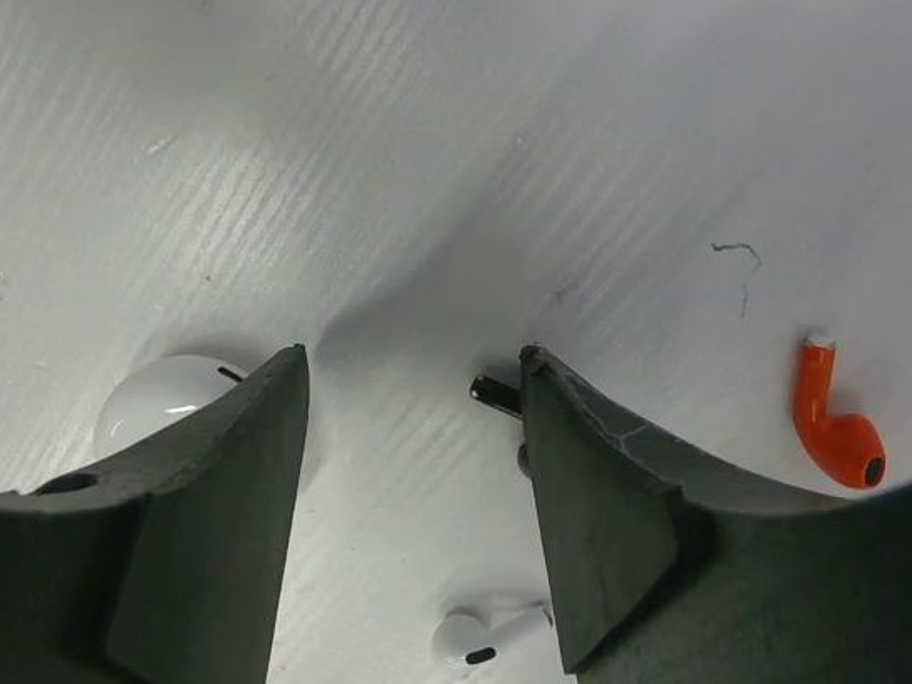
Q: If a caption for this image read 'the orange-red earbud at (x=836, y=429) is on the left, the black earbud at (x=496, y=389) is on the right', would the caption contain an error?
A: Yes
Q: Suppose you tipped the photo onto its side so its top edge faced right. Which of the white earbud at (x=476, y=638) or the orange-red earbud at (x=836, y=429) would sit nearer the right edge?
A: The orange-red earbud
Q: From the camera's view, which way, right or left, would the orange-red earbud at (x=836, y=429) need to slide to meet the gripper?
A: Left
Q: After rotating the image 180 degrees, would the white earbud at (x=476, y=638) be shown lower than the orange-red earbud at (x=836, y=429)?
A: No
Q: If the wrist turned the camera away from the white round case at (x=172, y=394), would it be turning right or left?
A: Right
